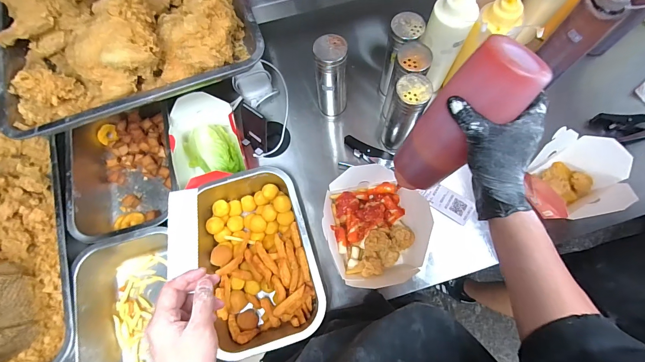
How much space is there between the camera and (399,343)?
0.355m

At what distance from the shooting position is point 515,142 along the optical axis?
34.3 centimetres

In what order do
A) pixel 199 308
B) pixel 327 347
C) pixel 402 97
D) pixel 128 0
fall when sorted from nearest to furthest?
pixel 199 308 → pixel 327 347 → pixel 128 0 → pixel 402 97

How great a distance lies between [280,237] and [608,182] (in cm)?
65.6

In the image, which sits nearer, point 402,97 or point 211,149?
point 402,97

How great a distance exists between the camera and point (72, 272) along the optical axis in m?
0.556

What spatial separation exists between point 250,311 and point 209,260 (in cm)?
12.9

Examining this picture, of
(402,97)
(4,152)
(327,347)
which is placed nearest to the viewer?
(327,347)

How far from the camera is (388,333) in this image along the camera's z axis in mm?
345

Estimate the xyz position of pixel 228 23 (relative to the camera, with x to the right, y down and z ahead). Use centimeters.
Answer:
(-13.5, -22.6, 44.6)

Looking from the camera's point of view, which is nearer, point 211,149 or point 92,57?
point 92,57

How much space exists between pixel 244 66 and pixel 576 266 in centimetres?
81.2

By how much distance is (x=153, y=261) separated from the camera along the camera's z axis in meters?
0.652

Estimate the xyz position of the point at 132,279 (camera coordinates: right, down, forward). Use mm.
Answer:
(-388, 201, 635)

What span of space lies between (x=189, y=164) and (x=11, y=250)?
38.8 cm

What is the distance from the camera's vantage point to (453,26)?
56.3cm

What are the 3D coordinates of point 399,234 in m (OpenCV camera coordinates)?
(0.141, 0.098, 0.568)

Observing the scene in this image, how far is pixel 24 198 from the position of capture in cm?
66.7

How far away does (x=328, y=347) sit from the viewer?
38.1 cm

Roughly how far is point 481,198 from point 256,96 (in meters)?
0.545

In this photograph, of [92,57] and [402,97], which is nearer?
[92,57]

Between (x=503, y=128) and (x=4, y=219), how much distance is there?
2.986 feet

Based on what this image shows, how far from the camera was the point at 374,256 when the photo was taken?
0.586 m
